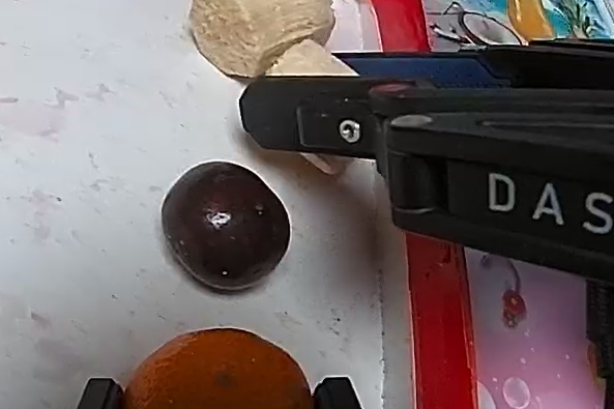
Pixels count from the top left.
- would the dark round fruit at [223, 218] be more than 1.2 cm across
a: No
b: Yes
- b
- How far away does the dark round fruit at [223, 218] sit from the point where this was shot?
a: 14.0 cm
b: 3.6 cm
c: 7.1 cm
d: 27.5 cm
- a
